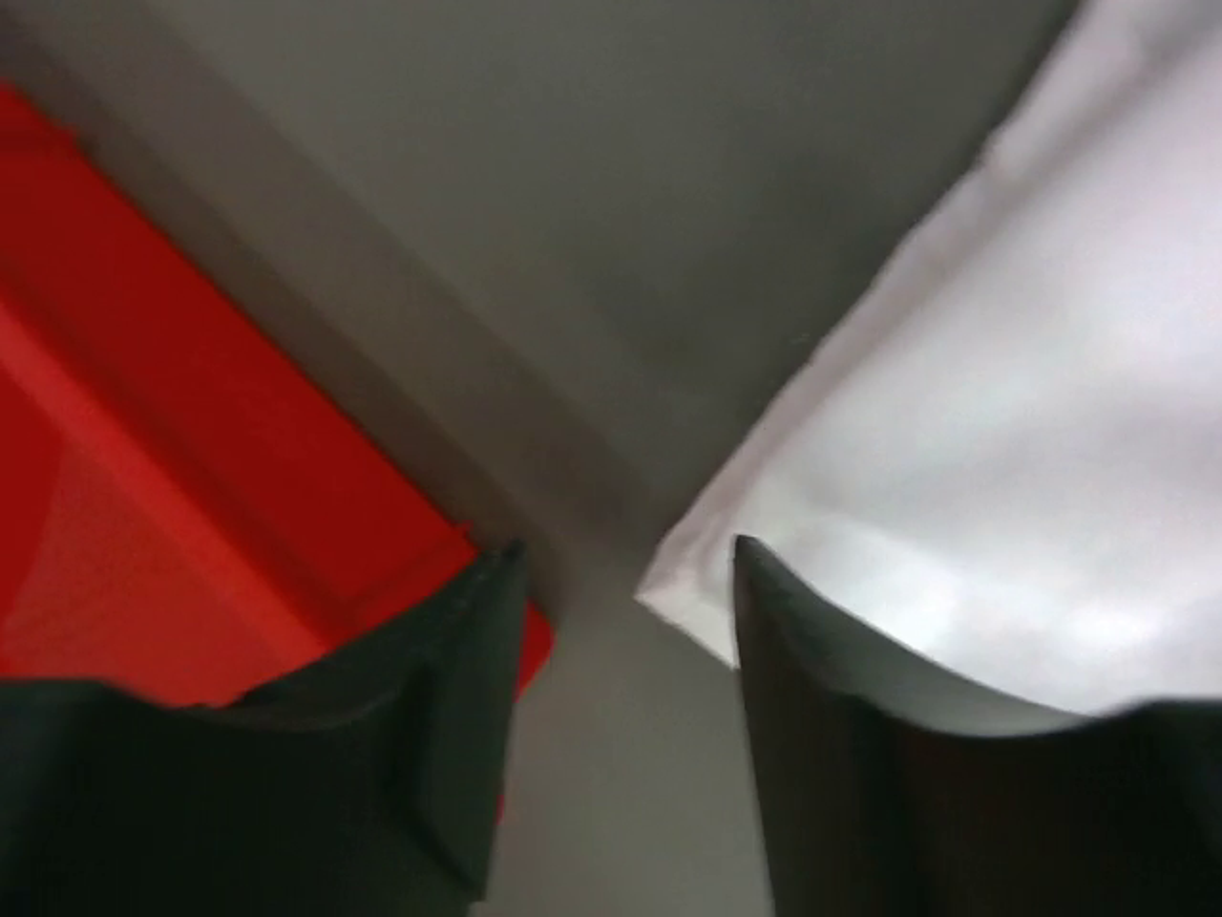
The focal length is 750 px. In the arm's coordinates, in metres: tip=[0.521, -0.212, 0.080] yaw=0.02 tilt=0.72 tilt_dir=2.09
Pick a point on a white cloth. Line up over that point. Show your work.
White cloth: pixel (986, 469)
Where the gripper would land: (703, 488)
Offset right in the picture ≈ 0.065 m
Offset up in the picture ≈ 0.014 m
Picture right, in the arm's axes = (cos(yaw), sin(yaw)) = (cos(0.02), sin(0.02)) = (1.000, 0.020)
Picture up, in the arm's axes = (-sin(yaw), cos(yaw)) = (-0.020, 1.000)
Move = offset right × picture right + offset up × picture up = 0.065 × (1.000, 0.020) + 0.014 × (-0.020, 1.000) = (0.065, 0.015) m
New position = tip + move = (0.521, -0.212) + (0.065, 0.015) = (0.586, -0.197) m
Distance to move = √(0.065² + 0.015²) = 0.067 m
Lined up already (within 0.02 m)? 0.067 ≥ 0.02, so no
